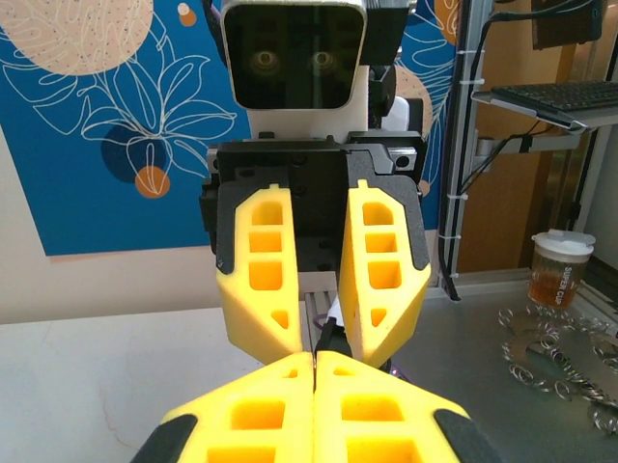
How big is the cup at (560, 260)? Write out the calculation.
Real size ~ 14.3 cm
Edges: (554, 307), (564, 231)
Apparent size = sqrt((564 - 554)**2 + (307 - 231)**2) = 77 px
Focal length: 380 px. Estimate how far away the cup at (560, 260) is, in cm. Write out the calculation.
Depth = focal length * real size / apparent size = 380 * 14.3 / 77 = 70.6 cm
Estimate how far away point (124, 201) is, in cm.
69.6
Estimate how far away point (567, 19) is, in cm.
51.2
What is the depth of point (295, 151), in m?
0.154
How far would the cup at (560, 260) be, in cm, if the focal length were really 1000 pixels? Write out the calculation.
Depth = focal length * real size / apparent size = 1000 * 14.3 / 77 = 185.7 cm
